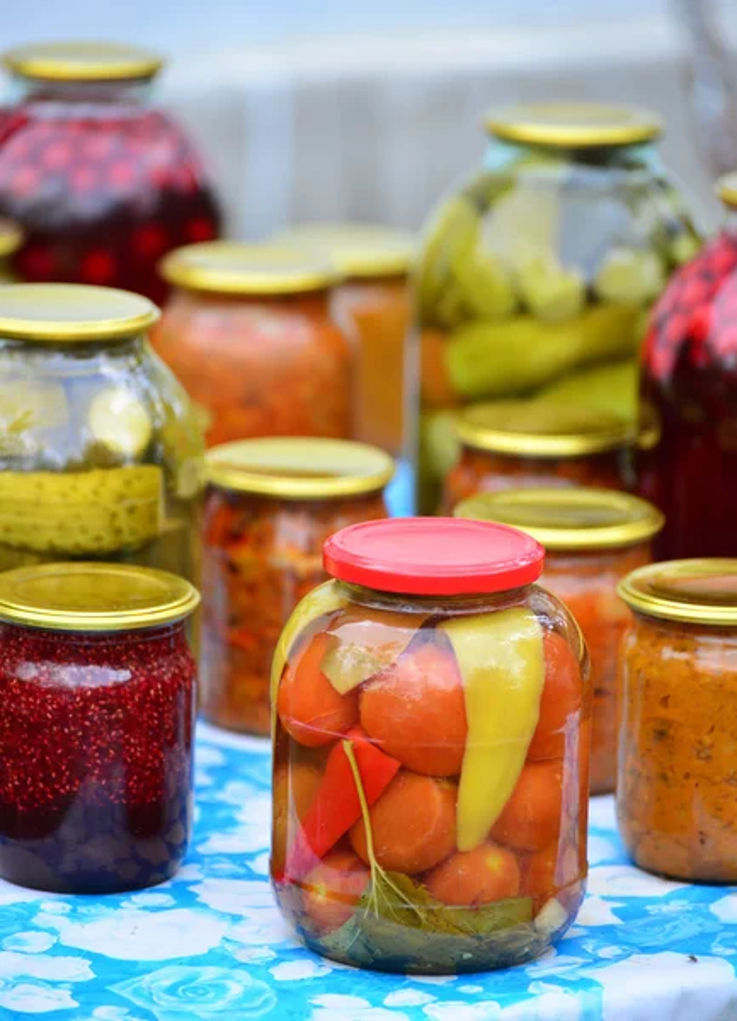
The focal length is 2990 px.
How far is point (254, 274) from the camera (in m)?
1.515
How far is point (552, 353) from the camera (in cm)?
149.9
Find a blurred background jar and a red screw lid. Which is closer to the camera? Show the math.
Blurred background jar: at (547, 264), depth ~ 150.6 cm
Red screw lid: at (434, 557), depth ~ 113.5 cm
Compare the depths: 113.5 < 150.6
Closer to the camera: red screw lid
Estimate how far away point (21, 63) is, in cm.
159.9
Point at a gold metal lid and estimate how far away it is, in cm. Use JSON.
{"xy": [569, 516], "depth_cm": 132.9}
